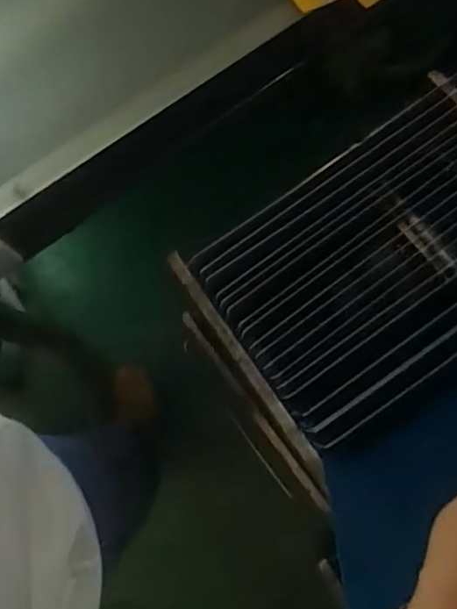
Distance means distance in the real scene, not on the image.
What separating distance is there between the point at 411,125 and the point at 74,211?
433mm

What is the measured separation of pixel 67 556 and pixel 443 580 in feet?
0.81

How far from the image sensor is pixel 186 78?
605mm

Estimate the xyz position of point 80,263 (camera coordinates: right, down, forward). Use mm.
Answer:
(-358, -101, 1337)

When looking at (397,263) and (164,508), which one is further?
(164,508)

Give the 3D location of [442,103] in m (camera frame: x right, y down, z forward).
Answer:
(0.258, -0.245, 0.672)

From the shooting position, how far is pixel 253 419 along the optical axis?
110.5 centimetres

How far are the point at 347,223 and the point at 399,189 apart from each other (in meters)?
0.07

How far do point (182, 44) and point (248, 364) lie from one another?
0.40 metres

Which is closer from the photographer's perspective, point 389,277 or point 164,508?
point 389,277

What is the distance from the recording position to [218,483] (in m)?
1.46

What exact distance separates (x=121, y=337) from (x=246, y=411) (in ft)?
1.10

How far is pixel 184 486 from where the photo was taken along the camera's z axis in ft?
4.82

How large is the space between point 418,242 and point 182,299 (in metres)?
0.71

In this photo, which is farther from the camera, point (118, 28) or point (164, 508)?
point (164, 508)

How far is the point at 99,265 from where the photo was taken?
1.34 meters

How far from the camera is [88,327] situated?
4.197 ft

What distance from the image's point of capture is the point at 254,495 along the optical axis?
1.42 metres

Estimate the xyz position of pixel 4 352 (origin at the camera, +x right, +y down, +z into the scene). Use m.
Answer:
(-0.487, 0.100, 1.225)

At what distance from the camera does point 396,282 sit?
64.5 cm

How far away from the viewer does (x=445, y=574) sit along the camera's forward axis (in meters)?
0.36
